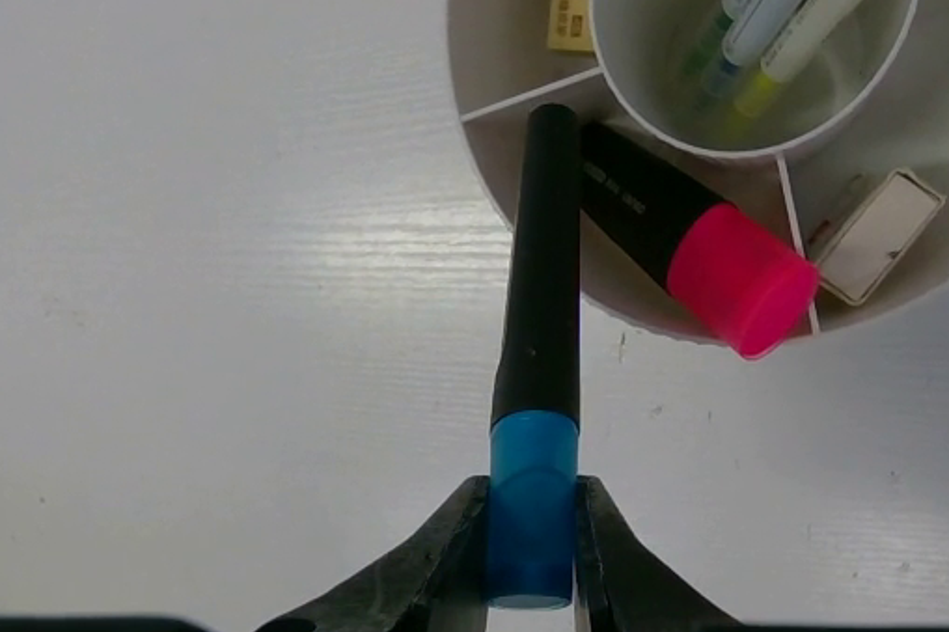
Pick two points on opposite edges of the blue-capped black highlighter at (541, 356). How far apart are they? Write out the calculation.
Real size ≈ 1.5 cm
Opposite edges: (501, 355), (578, 358)
Size in pixels = √((578 − 501)² + (358 − 355)²) = 77 px
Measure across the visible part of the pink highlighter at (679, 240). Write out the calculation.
Real size ≈ 2.6 cm
Opposite edges: (652, 277), (715, 194)
Size in pixels = √((715 − 652)² + (277 − 194)²) = 104 px
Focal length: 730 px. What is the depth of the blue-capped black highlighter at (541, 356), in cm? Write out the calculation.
Distance = focal length × real size ÷ size in pixels = 730 × 1.5 ÷ 77 = 14.2 cm
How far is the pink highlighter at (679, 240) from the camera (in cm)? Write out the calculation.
Distance = focal length × real size ÷ size in pixels = 730 × 2.6 ÷ 104 = 18.2 cm
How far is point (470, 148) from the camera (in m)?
0.189
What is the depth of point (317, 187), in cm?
30.5
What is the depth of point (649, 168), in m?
0.196
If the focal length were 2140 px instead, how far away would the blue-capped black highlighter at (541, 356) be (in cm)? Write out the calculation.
Distance = focal length × real size ÷ size in pixels = 2140 × 1.5 ÷ 77 = 41.7 cm
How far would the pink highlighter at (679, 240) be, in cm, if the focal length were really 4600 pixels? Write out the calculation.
Distance = focal length × real size ÷ size in pixels = 4600 × 2.6 ÷ 104 = 115.0 cm
